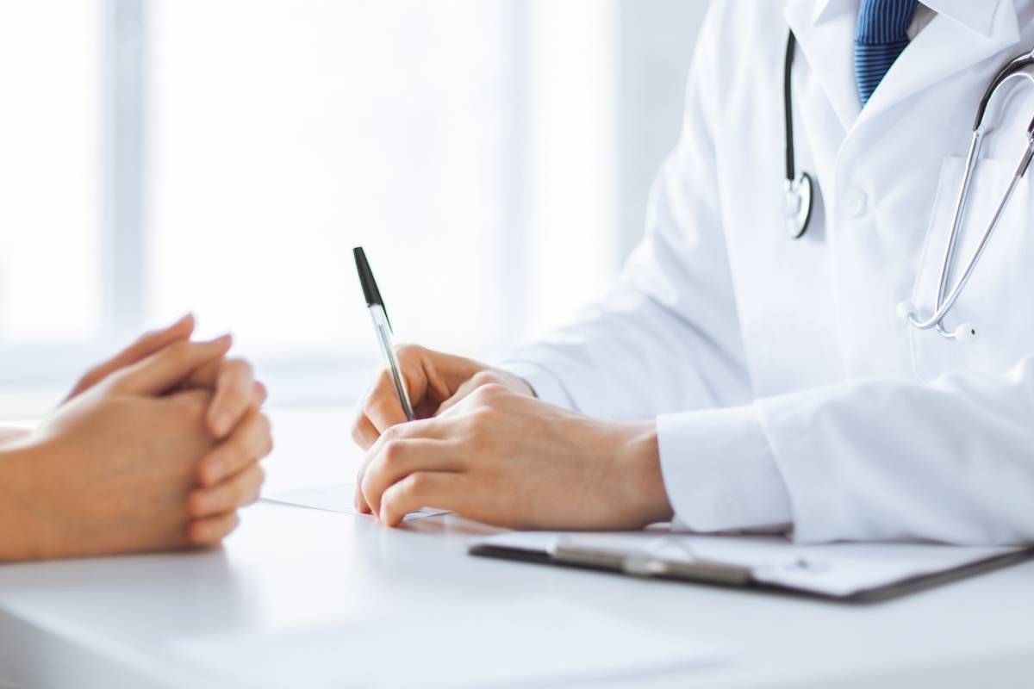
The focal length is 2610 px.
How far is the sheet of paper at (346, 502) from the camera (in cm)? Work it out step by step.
Opposite edges: (264, 495), (450, 514)
Actual size ~ 12.4 cm
Apparent size = sqrt((450 - 264)**2 + (514 - 495)**2) = 187 px
Depth = focal length * actual size / apparent size = 2610 * 12.4 / 187 = 173.1 cm
